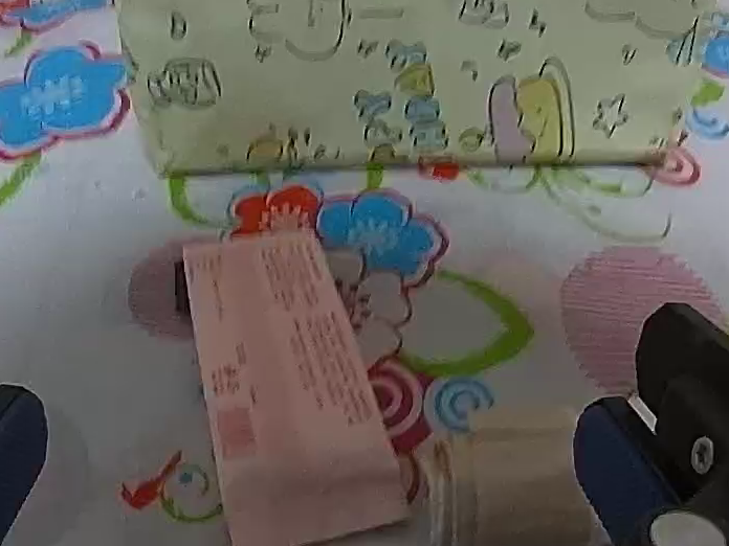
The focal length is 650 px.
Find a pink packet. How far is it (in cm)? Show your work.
Location: (290, 388)
Edge pixels: (205, 405), (367, 368)
Size in pixels = √((367 − 205)² + (405 − 368)²) = 166 px
Real size ≈ 3.9 cm
Distance from the camera = focal length × real size ÷ size in pixels = 650 × 3.9 ÷ 166 = 15.3 cm
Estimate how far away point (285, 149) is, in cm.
21.4
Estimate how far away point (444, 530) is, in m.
0.119
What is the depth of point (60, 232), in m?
0.203
